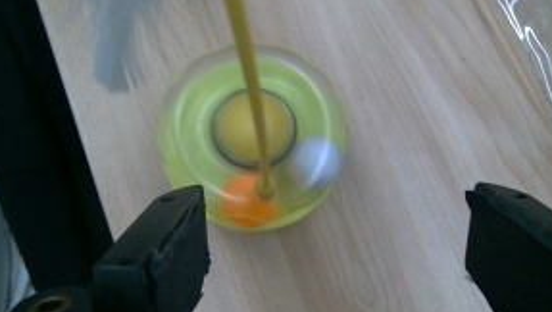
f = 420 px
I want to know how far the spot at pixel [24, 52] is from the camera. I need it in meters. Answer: 0.290 metres
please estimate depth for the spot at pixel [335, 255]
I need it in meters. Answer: 0.227 metres
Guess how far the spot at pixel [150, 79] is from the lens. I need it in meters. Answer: 0.251 metres
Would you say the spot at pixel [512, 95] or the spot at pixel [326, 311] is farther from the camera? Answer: the spot at pixel [512, 95]
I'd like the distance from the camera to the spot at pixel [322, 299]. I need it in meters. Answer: 0.220 metres
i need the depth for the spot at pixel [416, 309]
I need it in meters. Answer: 0.221 metres
